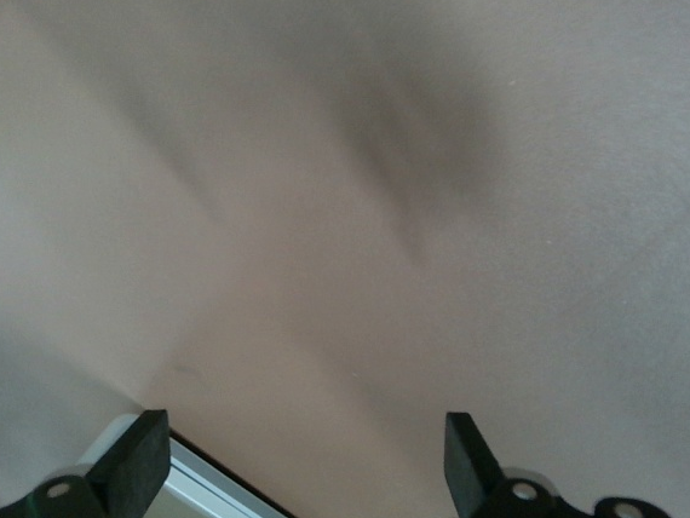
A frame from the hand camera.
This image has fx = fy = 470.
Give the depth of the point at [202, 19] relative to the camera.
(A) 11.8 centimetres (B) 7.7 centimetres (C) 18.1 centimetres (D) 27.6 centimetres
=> (C)
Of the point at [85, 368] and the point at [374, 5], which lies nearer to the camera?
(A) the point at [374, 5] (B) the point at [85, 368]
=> (A)
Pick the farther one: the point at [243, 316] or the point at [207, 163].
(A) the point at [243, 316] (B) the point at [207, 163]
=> (A)
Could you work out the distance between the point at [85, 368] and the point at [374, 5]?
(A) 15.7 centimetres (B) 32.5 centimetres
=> (B)
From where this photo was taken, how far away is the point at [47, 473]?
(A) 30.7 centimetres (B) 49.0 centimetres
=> (B)
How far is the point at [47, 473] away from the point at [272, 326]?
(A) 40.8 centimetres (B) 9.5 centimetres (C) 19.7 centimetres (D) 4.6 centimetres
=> (A)
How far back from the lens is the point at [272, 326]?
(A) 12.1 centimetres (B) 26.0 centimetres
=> (B)
